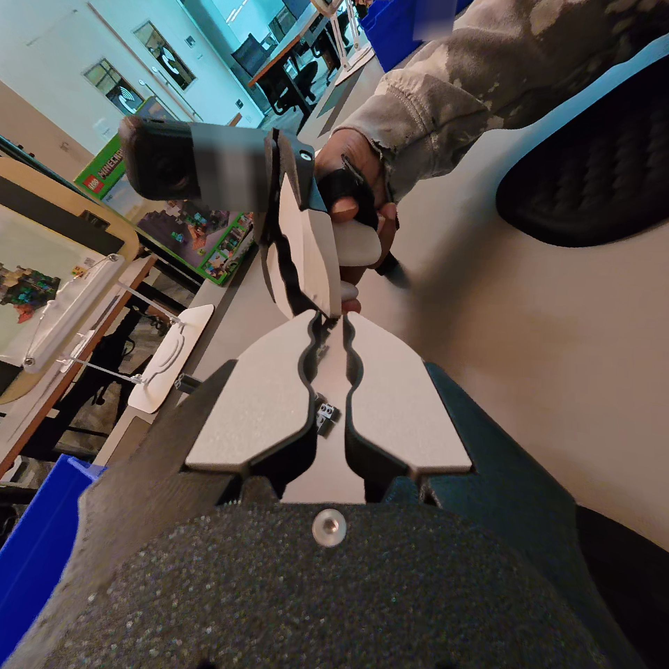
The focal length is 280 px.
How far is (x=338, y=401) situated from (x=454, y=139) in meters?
0.245

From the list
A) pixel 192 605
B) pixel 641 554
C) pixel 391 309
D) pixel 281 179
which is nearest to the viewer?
pixel 192 605

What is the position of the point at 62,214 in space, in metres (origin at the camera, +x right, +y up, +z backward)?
(-0.439, 0.193, -0.454)

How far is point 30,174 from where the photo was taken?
1.462 feet

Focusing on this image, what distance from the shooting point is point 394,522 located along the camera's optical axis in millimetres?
50

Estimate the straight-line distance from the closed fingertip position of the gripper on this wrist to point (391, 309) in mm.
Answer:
155

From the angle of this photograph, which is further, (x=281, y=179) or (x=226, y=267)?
(x=226, y=267)

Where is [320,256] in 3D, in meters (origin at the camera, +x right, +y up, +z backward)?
(-0.007, 0.038, -0.137)

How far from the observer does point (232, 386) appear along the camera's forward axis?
0.083 meters

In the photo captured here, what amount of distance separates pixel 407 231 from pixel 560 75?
0.540 feet

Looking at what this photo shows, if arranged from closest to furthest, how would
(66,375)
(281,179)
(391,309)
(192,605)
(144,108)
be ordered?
(192,605) < (281,179) < (391,309) < (144,108) < (66,375)

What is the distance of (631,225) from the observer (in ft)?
0.616

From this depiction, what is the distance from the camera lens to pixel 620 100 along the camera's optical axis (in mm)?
228

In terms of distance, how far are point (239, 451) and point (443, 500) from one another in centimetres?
4.5

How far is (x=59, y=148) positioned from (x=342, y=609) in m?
5.604

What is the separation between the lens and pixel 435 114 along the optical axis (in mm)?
211

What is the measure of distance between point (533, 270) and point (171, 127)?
0.888 feet

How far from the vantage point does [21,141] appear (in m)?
3.461

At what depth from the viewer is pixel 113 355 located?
1.708 meters

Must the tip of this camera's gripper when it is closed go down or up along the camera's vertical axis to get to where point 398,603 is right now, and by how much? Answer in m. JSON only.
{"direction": "down", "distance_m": 0.049}

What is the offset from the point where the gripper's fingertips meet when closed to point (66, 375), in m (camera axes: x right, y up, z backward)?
(-1.220, -0.195, -1.133)

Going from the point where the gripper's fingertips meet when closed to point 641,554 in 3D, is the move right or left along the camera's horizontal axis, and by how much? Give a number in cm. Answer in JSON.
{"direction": "right", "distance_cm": 12.8}

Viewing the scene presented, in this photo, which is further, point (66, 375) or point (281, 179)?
point (66, 375)

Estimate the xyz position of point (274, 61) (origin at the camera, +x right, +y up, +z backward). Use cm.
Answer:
(-53.9, 243.0, -250.2)

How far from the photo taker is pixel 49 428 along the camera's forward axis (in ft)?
4.442

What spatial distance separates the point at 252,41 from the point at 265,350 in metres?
4.318

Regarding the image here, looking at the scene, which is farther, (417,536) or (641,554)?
(641,554)
